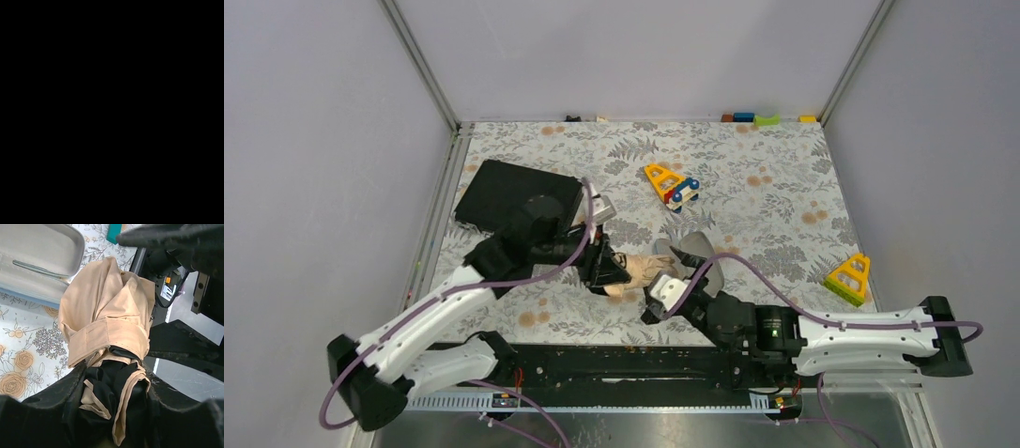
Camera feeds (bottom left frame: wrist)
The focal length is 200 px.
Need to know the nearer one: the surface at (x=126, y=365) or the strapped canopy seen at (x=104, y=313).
The surface at (x=126, y=365) is closest.
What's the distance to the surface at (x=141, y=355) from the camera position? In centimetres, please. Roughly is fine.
It's 12 cm away.
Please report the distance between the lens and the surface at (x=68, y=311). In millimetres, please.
It's about 151 mm away.
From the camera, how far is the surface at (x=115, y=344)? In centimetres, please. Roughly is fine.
It's about 11 cm away.
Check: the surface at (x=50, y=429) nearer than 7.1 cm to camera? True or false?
True
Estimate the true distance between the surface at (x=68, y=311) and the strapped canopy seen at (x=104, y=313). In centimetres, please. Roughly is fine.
Looks like 3 cm.
